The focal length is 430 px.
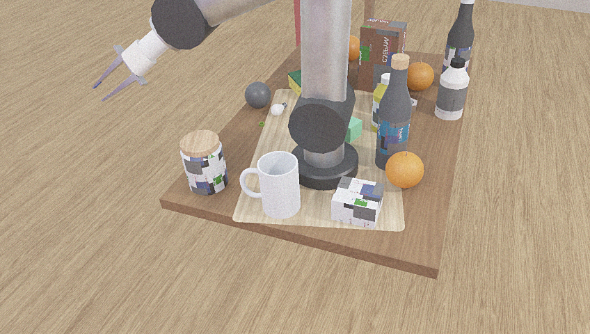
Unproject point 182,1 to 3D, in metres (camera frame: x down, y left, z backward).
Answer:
(-0.288, 0.195, -0.748)

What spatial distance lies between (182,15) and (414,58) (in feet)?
2.443

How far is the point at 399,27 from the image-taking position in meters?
1.009

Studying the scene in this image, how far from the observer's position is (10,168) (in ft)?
7.283

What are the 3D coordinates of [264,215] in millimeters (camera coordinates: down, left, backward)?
(88, 57, -786)

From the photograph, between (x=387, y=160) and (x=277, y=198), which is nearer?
(x=277, y=198)

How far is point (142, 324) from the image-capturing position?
1.467 metres

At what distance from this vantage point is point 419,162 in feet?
2.593

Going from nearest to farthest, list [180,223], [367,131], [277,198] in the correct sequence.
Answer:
1. [277,198]
2. [367,131]
3. [180,223]

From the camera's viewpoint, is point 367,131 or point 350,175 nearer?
point 350,175

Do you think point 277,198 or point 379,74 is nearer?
point 277,198

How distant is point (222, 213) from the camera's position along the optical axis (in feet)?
2.615

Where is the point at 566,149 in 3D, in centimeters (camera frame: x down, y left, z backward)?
(-8.3, -131.6, -208.4)

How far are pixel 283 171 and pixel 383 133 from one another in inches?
8.04

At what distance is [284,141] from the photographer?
0.965 meters

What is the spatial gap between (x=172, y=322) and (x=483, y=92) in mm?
2114

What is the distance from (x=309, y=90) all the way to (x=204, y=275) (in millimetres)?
1097

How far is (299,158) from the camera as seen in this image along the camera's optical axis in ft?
2.810

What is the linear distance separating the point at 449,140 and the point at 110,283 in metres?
1.321

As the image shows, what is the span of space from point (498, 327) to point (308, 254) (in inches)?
27.12

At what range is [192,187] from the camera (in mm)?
830

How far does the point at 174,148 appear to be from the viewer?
227.5 centimetres

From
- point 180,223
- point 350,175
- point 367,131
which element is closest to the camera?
point 350,175
